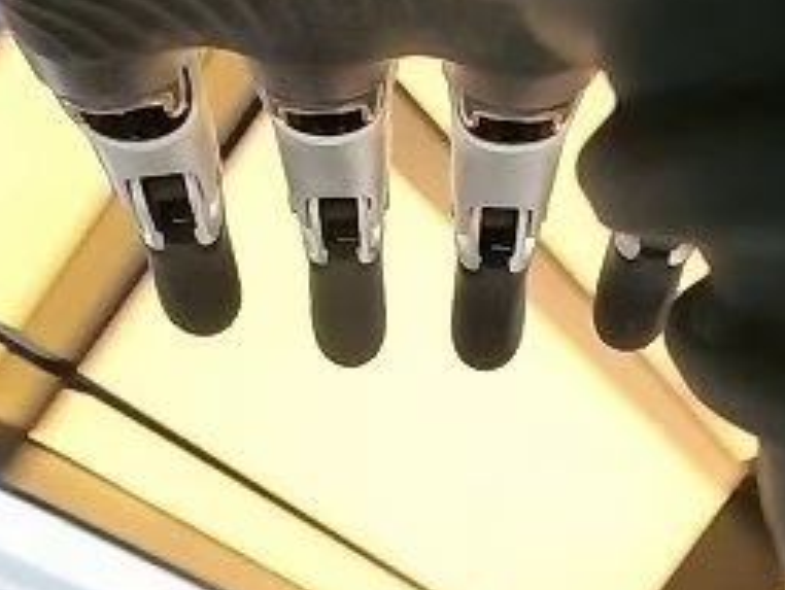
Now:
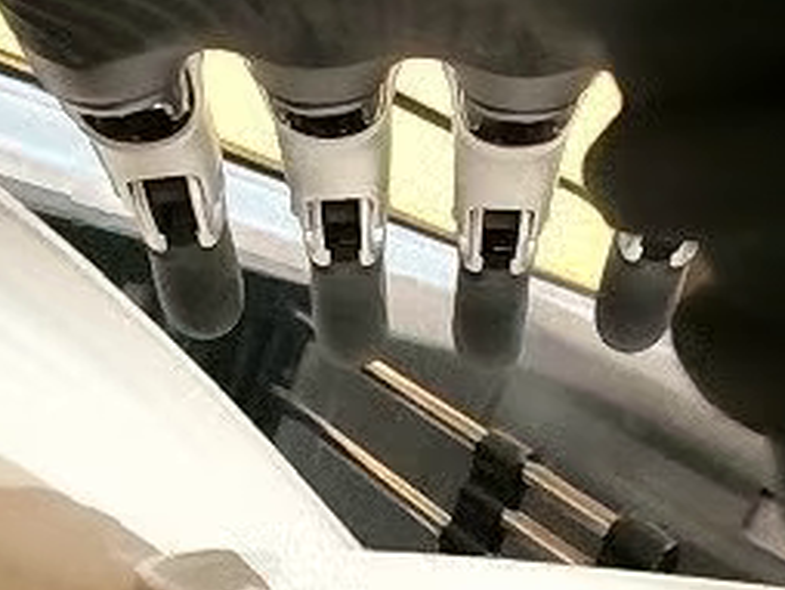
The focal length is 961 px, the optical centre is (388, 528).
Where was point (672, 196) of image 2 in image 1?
on the gripper
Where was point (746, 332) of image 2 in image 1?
on the gripper
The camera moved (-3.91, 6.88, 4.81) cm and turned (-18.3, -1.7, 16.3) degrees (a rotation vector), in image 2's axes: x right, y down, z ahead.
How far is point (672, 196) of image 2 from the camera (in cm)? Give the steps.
In image 1: it moves with the camera, so can't triangulate
Depth by eye ≈ 6.3 cm
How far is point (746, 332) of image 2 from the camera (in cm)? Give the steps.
In image 1: it moves with the camera, so can't triangulate
Depth by eye ≈ 6.4 cm
